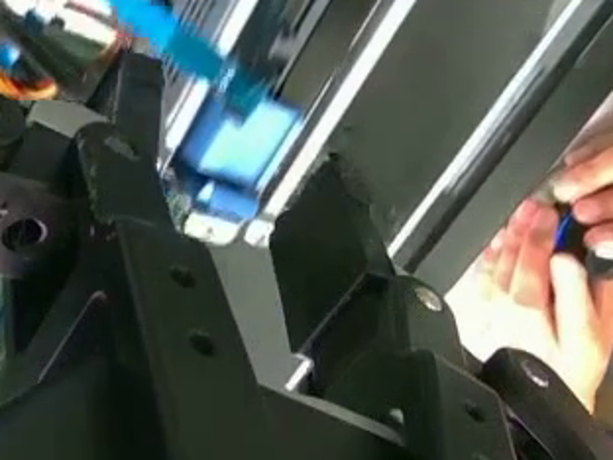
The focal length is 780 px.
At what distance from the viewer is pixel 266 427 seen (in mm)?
75

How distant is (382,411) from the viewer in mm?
102

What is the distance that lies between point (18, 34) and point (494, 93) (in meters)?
0.17

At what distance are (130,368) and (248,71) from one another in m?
0.15

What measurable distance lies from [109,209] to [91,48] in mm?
213

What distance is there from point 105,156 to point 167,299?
3.9 centimetres

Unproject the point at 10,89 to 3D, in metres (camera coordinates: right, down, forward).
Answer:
(-0.119, -0.056, 0.298)

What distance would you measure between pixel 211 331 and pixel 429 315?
0.05m

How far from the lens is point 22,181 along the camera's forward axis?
102mm

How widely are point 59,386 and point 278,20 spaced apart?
15.8 cm

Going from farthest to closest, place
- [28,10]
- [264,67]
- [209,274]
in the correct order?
[28,10] → [264,67] → [209,274]

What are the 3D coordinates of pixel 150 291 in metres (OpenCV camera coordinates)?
(-0.017, 0.007, 0.083)

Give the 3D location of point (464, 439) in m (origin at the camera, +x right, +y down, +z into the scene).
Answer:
(0.017, 0.023, 0.090)

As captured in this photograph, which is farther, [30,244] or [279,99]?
[279,99]

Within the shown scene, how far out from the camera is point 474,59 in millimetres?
264

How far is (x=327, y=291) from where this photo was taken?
0.14 m

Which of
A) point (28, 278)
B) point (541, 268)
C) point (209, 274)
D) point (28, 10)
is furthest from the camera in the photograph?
point (541, 268)

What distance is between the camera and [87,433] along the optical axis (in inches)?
2.79

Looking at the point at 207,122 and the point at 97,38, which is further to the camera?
the point at 97,38

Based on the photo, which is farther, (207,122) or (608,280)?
(608,280)

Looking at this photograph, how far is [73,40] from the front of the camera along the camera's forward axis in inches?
11.41

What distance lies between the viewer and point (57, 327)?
10.2 centimetres

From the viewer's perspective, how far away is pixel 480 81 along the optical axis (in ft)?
0.83
